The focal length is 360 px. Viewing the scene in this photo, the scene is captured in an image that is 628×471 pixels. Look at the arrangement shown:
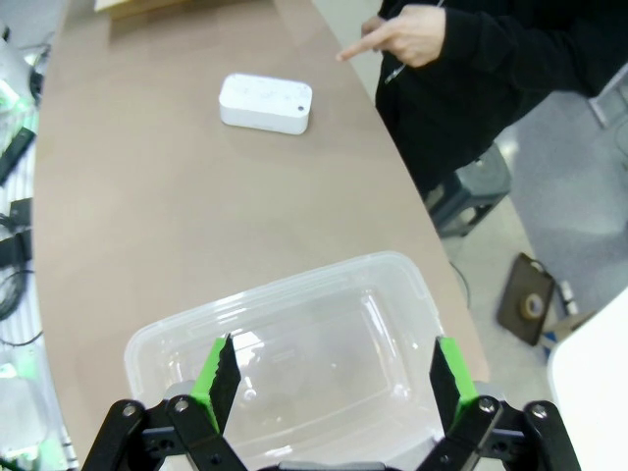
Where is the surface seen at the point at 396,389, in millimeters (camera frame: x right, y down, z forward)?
(109, 194, 437)

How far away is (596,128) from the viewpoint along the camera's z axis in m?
2.061

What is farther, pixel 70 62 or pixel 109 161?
pixel 70 62

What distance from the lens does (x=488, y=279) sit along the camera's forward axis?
1.498 m

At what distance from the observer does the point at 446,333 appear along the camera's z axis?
466 millimetres

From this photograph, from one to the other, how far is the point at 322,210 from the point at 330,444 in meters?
0.316

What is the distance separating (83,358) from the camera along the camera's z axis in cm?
39.0

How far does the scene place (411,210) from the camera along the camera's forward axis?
1.707 feet

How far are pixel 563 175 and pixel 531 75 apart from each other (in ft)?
6.228

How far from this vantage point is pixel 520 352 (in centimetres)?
140.8

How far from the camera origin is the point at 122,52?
55.6 centimetres

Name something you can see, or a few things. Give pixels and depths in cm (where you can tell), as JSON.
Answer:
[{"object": "clear plastic tub", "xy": [324, 274]}, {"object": "bare white clock", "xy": [264, 103], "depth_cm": 49.2}]

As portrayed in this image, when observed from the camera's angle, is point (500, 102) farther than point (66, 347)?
Yes

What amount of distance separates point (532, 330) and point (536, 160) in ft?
3.354

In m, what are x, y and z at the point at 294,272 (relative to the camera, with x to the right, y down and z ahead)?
(-0.026, 0.039, 0.468)

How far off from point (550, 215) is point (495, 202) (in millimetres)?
798

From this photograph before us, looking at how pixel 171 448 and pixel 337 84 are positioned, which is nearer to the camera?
pixel 171 448

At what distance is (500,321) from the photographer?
4.671 ft
